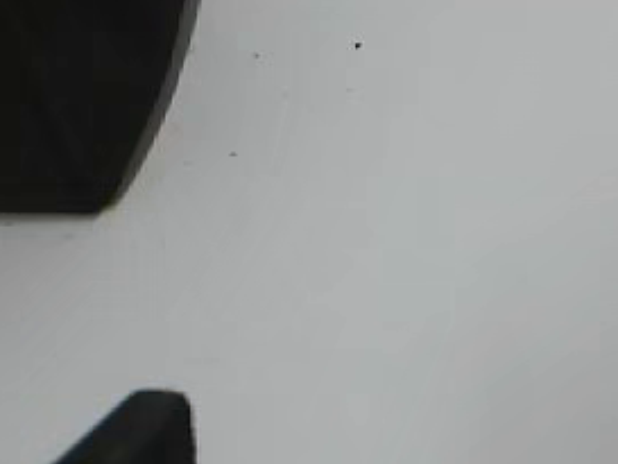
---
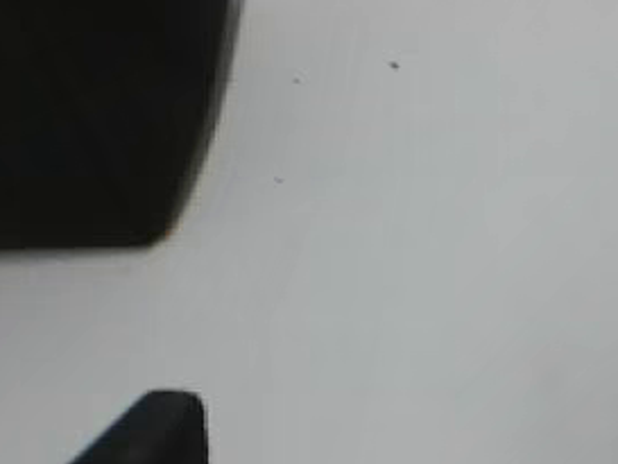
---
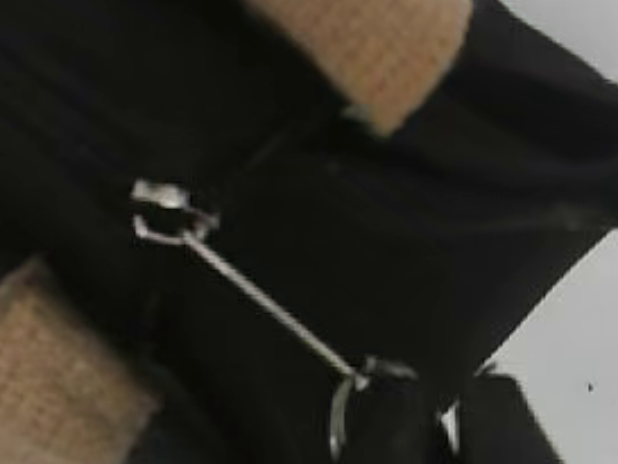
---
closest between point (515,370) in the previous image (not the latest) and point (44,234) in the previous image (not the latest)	Point (515,370) in the previous image (not the latest).
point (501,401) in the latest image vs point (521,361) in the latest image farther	Point (521,361) in the latest image.
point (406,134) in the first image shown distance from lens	0.43 meters.
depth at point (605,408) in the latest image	0.30 meters.
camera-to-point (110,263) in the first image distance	0.42 meters.
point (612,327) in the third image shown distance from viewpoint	0.30 meters.
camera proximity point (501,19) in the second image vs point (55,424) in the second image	Point (55,424) in the second image.
